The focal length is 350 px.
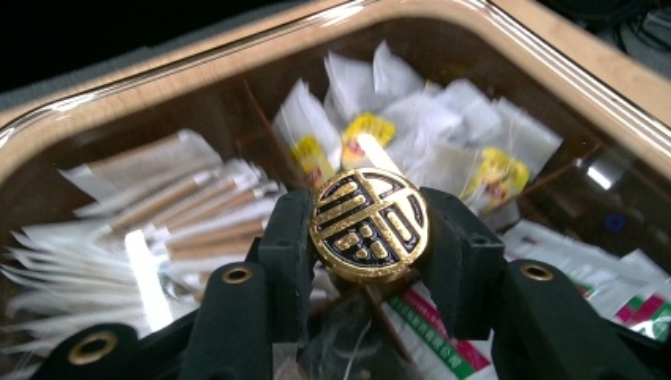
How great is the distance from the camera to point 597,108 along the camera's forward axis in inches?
6.09

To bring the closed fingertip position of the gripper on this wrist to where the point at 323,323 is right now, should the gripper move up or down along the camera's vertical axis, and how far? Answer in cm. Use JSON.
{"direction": "down", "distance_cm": 4.2}

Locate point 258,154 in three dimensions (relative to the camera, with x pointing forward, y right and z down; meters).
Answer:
(0.196, -0.043, -0.020)

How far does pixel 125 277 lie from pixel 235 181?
6.5cm

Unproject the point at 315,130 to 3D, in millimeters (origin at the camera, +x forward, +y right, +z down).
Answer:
(177, -10, -30)

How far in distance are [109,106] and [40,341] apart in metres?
0.104

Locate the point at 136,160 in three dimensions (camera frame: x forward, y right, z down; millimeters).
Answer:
(168, -97, -14)

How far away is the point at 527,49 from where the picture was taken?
0.178 meters

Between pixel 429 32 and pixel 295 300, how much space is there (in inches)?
7.61

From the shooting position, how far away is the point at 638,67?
26.6 centimetres

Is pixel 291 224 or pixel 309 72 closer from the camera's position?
pixel 291 224

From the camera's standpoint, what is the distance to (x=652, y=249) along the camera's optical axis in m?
0.149

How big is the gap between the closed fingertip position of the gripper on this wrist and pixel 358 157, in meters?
0.062

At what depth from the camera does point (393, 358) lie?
0.114m

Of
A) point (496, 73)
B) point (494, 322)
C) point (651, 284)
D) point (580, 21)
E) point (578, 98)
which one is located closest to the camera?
point (494, 322)

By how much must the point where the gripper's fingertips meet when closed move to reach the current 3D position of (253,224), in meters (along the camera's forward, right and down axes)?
(0.044, -0.045, 0.009)

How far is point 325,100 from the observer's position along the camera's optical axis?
0.201 m

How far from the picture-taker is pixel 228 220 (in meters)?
0.159

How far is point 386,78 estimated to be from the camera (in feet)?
0.660

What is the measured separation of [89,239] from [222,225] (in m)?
0.061

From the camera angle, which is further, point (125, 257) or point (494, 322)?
point (125, 257)

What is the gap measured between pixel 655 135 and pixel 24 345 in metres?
0.260

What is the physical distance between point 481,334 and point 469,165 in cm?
10.2

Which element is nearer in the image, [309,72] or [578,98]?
[578,98]

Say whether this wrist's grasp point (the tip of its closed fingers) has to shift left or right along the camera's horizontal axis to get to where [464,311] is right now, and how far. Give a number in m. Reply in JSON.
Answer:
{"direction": "right", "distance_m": 0.018}

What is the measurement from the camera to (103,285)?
0.134 metres

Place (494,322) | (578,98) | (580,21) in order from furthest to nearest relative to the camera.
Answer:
(580,21) > (578,98) > (494,322)
